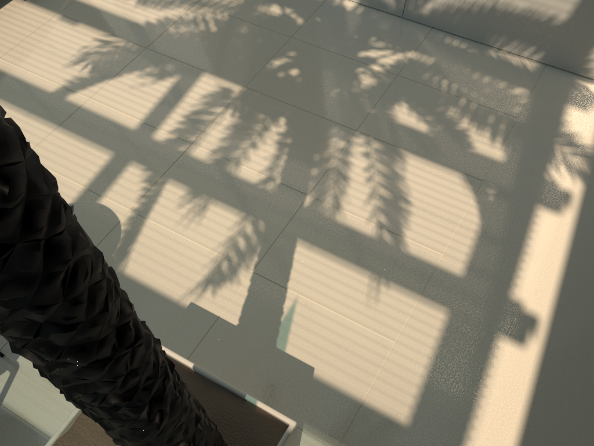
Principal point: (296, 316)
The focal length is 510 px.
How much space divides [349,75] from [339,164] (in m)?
1.10

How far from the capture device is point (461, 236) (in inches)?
149

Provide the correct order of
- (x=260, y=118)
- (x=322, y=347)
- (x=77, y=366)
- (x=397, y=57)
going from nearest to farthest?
(x=77, y=366) < (x=322, y=347) < (x=260, y=118) < (x=397, y=57)

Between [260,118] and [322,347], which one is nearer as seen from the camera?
[322,347]

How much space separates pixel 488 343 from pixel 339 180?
1.72 metres

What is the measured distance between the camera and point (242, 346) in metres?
3.38

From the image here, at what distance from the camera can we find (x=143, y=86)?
4611 mm

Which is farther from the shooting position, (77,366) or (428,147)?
(428,147)

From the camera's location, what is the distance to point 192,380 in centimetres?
263

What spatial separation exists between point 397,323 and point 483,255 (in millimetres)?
874

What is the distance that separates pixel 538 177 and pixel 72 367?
401 cm

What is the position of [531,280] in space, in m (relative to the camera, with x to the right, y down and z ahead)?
(1.67, -0.26, 3.59)

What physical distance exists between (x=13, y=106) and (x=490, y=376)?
15.0 feet

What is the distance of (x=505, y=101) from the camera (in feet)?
14.6

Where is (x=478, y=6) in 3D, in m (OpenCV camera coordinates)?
(1.66, -2.85, 4.64)

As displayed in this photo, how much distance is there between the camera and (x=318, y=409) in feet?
10.4

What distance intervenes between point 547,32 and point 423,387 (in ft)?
11.6

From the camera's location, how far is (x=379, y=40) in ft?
16.0

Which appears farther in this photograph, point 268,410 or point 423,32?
point 423,32

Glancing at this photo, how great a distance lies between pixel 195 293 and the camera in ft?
11.7

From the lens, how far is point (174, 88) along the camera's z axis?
459 cm

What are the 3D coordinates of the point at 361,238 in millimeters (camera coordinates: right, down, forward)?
(480, -589, 3785)

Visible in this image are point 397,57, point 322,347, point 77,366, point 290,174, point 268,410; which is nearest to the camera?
point 77,366
